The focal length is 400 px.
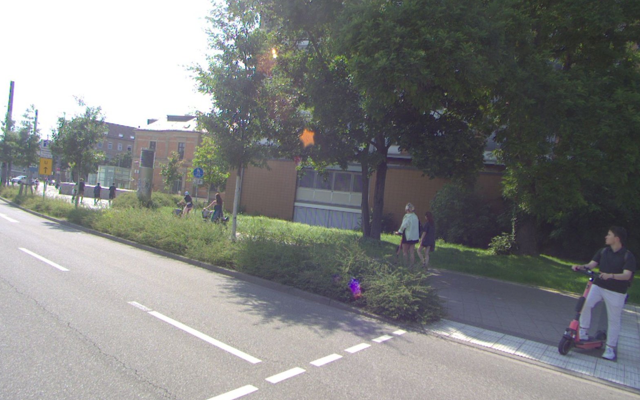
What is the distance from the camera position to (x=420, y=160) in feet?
39.9

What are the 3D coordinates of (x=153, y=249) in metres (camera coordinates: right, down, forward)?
(-4.70, 1.35, 11.31)

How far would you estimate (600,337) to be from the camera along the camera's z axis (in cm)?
600

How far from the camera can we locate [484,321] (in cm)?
708

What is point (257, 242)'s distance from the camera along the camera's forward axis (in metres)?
10.3

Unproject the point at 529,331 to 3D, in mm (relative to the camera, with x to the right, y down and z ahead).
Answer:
(3504, 2111, 6695)

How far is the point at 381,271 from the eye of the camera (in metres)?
7.30

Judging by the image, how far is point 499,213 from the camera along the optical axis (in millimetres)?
25620

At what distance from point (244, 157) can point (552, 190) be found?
29.7ft

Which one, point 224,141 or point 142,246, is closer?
point 224,141

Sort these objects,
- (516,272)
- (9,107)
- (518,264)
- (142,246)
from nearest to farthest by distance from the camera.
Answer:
(142,246) → (516,272) → (518,264) → (9,107)

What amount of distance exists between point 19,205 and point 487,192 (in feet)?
92.3

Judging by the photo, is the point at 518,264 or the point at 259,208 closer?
the point at 518,264

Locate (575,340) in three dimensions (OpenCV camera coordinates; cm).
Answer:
(358, 189, 560)

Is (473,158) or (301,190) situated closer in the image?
(473,158)

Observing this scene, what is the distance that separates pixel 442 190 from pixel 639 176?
13.7 m

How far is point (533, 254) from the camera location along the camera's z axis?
54.8ft

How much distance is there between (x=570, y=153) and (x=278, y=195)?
22.5 metres

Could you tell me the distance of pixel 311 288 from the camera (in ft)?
25.1

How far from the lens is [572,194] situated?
39.1 feet

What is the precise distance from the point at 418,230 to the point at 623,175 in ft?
19.2

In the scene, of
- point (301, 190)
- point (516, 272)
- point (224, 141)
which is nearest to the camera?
point (224, 141)

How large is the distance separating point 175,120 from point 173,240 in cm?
6176
